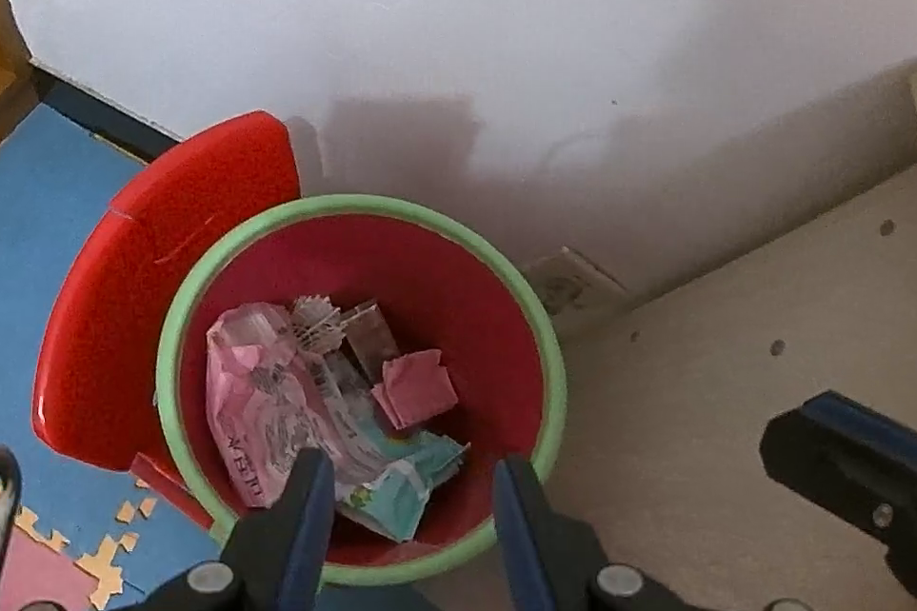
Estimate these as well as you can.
Operator: Would turning the camera right reduce the error in centring the pink printed wrapper?
Options: yes | no
Robot: no
Operator: Suppose the image is mirrored across its vertical midline. Is the pink printed wrapper then right or left of centre?
Options: left | right
Robot: right
Operator: If this photo were mirrored side-to-side, on which side of centre would the white cabinet at x=767, y=393 be: right or left?
Options: left | right
Robot: left
